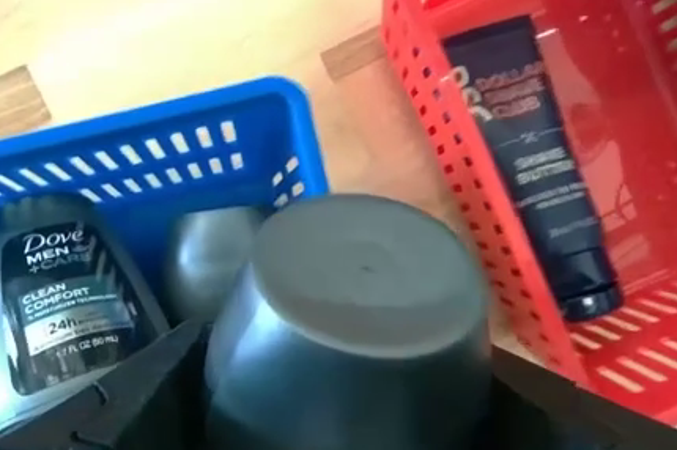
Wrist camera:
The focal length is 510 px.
Q1. How far left or right of the fingertips is the dark tube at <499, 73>?
a: right: 2.6 in
b: left: 2.6 in
A1. a: right: 2.6 in

Q2. Straight-line distance, gripper fingertips to the blue basket at <216, 148>?
a: 6.5 in
b: 4.2 in
c: 2.8 in
A2. c: 2.8 in

Q3. what's the side-to-side gap from the fingers to the red basket at <654, 33>
a: right: 4.8 in
b: left: 4.8 in
A3. a: right: 4.8 in

Q4. How far forward of the tool tip is the red basket at <654, 33>, along the tool axis?
a: 14.3 in
b: 3.8 in
c: 7.3 in
A4. b: 3.8 in

